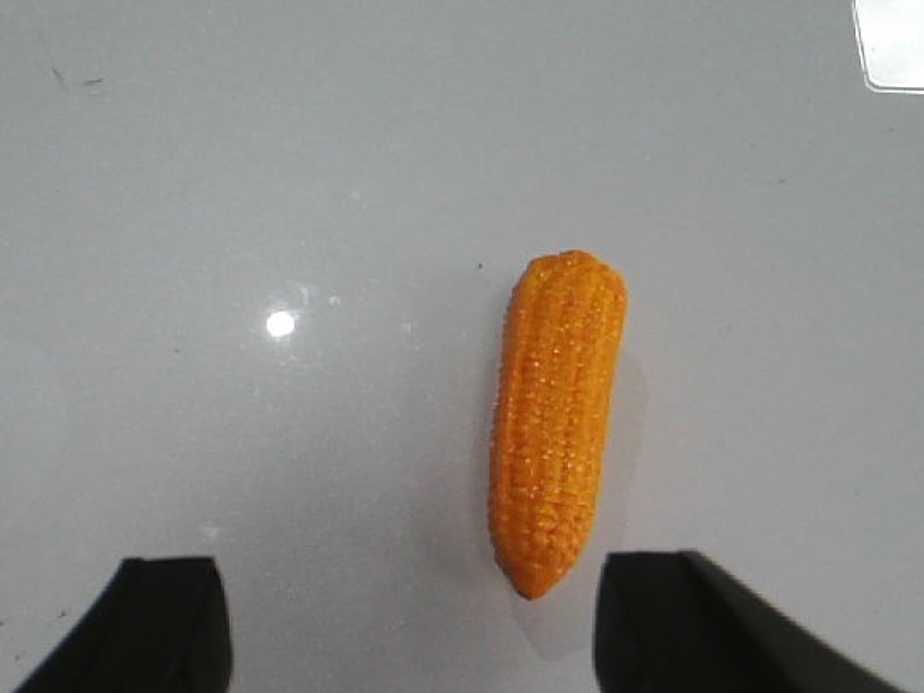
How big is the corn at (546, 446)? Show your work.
Physical size ≈ 13.4 cm
Endpoints: (524, 596), (575, 251)
Size in the image = √((575 - 524)² + (596 - 251)²) = 349 px
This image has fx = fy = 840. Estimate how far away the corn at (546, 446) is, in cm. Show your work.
Distance from the camera = focal length × physical size / size in the image = 840 × 13.4 / 349 = 32.3 cm
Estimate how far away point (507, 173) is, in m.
0.402
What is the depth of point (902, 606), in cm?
30.4
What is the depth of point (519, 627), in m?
0.311
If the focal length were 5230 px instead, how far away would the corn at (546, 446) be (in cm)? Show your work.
Distance from the camera = focal length × physical size / size in the image = 5230 × 13.4 / 349 = 200.8 cm
